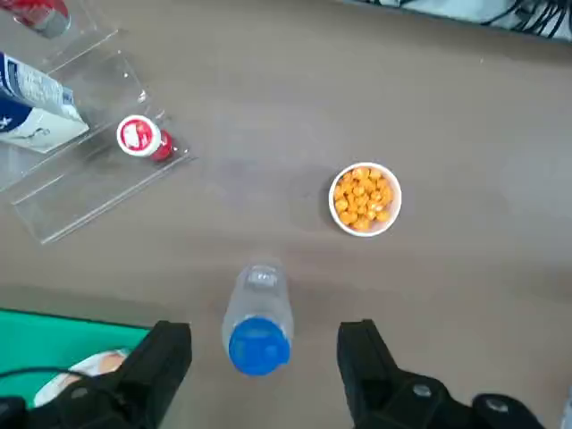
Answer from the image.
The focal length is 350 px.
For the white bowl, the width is 0.119 m.
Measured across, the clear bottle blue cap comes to 0.063 m.
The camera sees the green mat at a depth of 0.592 m.
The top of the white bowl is 0.066 m above the table.
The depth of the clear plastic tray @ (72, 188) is 0.581 m.
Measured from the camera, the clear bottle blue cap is 0.369 m away.
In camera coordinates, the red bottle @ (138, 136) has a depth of 0.475 m.
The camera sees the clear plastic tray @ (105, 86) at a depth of 0.569 m.
